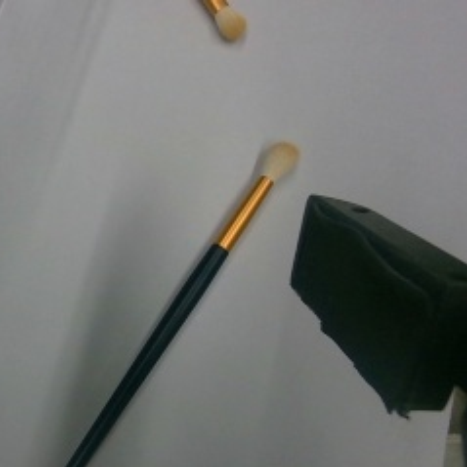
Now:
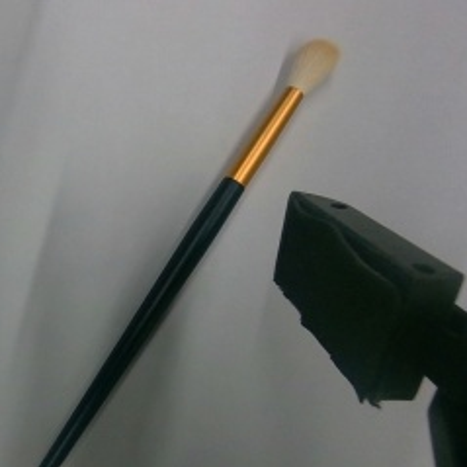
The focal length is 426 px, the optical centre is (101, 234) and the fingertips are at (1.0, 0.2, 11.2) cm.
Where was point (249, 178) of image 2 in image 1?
[231, 245]
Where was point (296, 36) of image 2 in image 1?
[266, 138]
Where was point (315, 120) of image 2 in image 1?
[284, 202]
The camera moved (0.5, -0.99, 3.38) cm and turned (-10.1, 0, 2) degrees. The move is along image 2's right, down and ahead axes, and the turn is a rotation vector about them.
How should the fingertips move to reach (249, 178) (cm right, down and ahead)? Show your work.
In image 1: (231, 245)
Lens distortion: small
Without the rotation = (231, 245) rotated by (10.1, 0, -2) degrees = (232, 165)
Parallax in x = 232 - 249 = -17 px
Pixels from centre = 232 - 101 = 131 px
Depth = (focal length * move right - pixels from centre * move ahead) / parallax = (426 * 0.5 - 131 * 3.38) / (-17) = (213 - 442.78) / (-17) = -229.78 / (-17) = 13.5 cm
Right of the camera = (x - centre x) * depth / focal length = (249 - 101) * 13.5 / 426 = 4.7 cm
Down from the camera = (y - centre y) * depth / focal length = (178 - 234) * 13.5 / 426 = -1.8 cm
Offset = (right, down, depth) - fingertips = (4.7, -1.8, 13.5) - (1.0, 0.2, 11.2) = (3.7, -2.0, 2.3) cm
Between the fingers? no
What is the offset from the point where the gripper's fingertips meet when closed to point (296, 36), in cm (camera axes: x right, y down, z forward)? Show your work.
In image 1: (266, 138)
Lens distortion: small
Without the rotation = (266, 138) rotated by (10.1, 0, -2) degrees = (271, 49)
Parallax in x = 271 - 296 = -25 px
Pixels from centre = 271 - 101 = 170 px
Depth = (focal length * move right - pixels from centre * move ahead) / parallax = (426 * 0.5 - 170 * 3.38) / (-25) = (213 - 574.6) / (-25) = -361.6 / (-25) = 14.5 cm
Right of the camera = (x - centre x) * depth / focal length = (296 - 101) * 14.5 / 426 = 6.6 cm
Down from the camera = (y - centre y) * depth / focal length = (36 - 234) * 14.5 / 426 = -6.7 cm
Offset = (right, down, depth) - fingertips = (6.6, -6.7, 14.5) - (1.0, 0.2, 11.2) = (5.6, -6.9, 3.3) cm
Between the fingers? no
